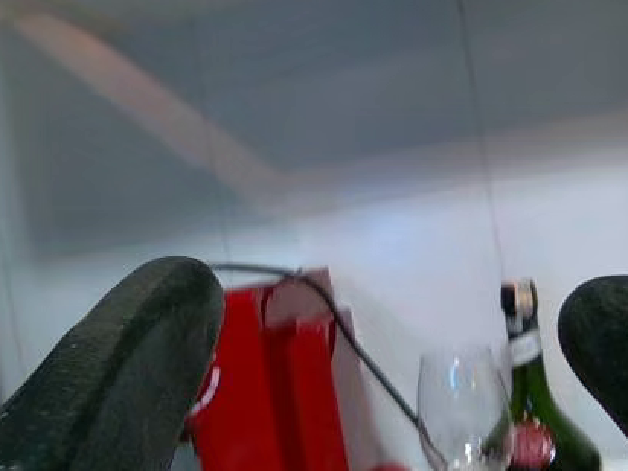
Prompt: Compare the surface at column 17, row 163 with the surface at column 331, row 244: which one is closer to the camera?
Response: surface at column 331, row 244

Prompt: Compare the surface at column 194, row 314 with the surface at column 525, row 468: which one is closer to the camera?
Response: surface at column 194, row 314

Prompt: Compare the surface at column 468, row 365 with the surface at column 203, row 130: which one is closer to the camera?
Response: surface at column 468, row 365

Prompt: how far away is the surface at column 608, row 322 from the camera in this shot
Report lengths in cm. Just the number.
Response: 8.6

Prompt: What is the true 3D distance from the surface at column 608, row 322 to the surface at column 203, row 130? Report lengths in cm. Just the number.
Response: 63.5

